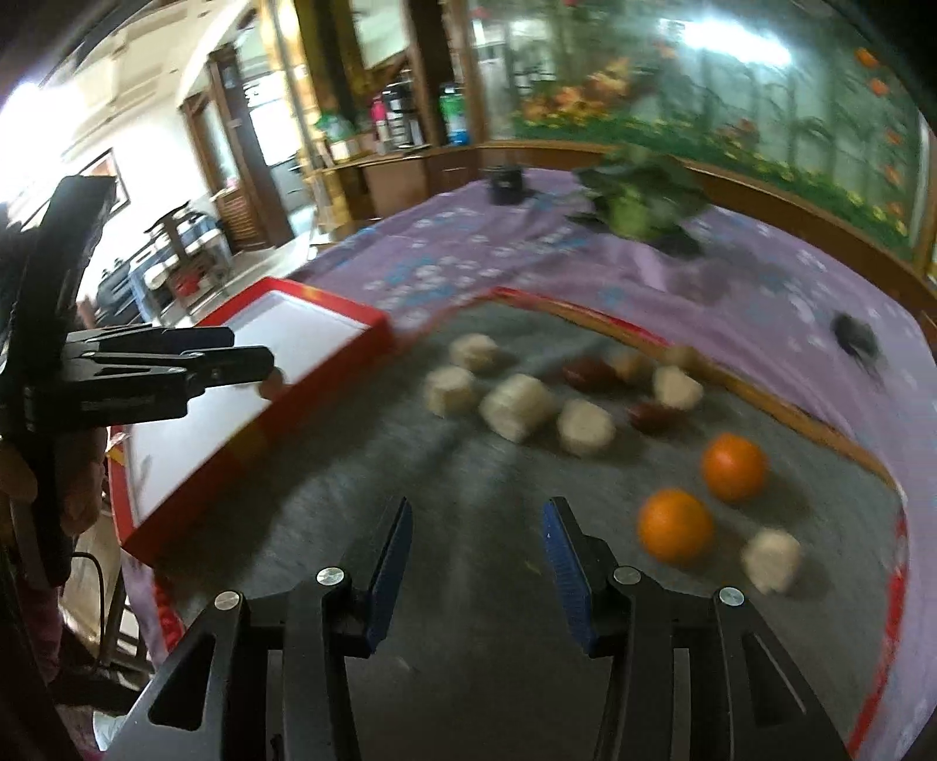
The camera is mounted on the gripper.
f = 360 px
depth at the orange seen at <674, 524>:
0.129 meters.
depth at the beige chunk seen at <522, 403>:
0.186 meters.
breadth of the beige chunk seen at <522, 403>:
0.038 meters.
